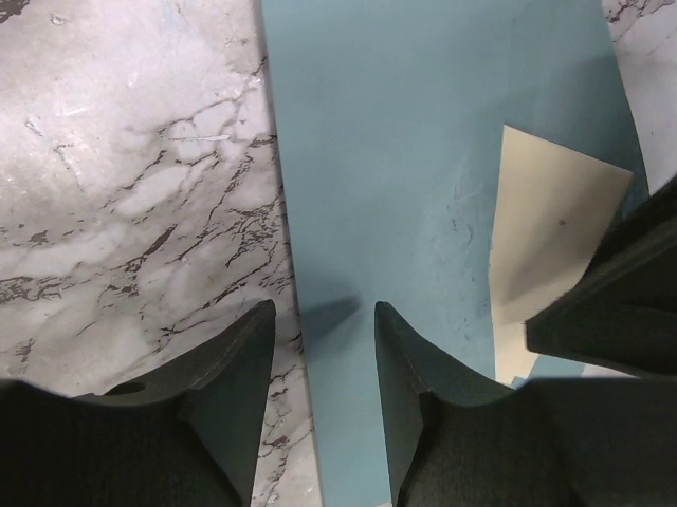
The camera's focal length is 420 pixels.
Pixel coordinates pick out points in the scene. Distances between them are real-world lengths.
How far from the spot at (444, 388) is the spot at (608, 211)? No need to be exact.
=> About 163 mm
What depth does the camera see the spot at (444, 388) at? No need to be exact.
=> About 73 mm
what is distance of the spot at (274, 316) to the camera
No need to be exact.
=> About 149 mm
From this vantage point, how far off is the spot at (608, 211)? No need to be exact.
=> About 189 mm
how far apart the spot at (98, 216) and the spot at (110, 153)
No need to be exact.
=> About 19 mm
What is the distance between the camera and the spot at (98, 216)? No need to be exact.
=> About 126 mm
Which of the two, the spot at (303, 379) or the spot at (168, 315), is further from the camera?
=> The spot at (303, 379)
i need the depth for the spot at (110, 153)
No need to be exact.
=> About 123 mm
